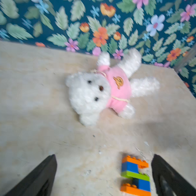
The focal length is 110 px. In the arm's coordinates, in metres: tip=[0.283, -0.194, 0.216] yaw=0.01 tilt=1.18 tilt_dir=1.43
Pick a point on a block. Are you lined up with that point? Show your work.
Block: at (136, 175)
Where the gripper would land, going straight down: (73, 181)
Offset right in the picture: about 0.143 m
Offset up in the picture: about 0.011 m
Picture right, in the arm's axes = (cos(yaw), sin(yaw)) = (cos(0.01), sin(0.01)) = (1.000, 0.010)
Picture up, in the arm's axes = (-sin(yaw), cos(yaw)) = (-0.010, 1.000)
Move = offset right * picture right + offset up * picture up = 0.143 * (1.000, 0.010) + 0.011 * (-0.010, 1.000) = (0.143, 0.012) m
New position = tip + move = (0.283, -0.194) + (0.143, 0.012) = (0.426, -0.182) m
Length of the move = sqrt(0.143^2 + 0.012^2) = 0.144 m
Lined up (within 0.02 m)? 0.144 >= 0.02, so no
